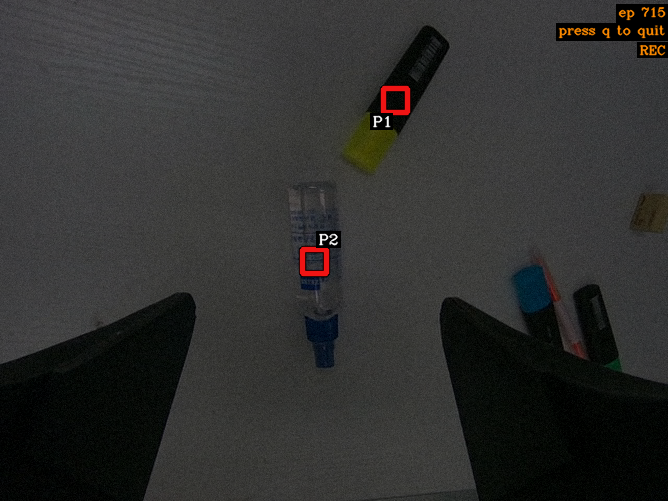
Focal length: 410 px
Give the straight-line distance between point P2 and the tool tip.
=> 0.109 m.
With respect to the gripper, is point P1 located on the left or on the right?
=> Right.
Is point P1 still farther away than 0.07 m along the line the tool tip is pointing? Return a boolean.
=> True
